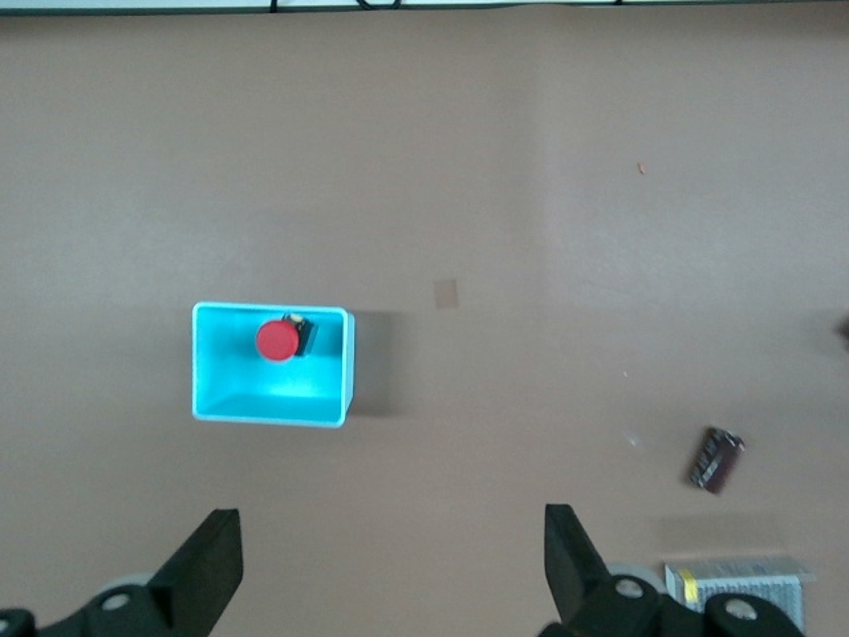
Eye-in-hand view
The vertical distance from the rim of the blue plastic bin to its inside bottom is 6.8 cm.
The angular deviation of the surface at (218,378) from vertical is 4 deg.
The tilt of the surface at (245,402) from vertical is 7 deg.
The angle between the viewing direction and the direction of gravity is 5 deg.
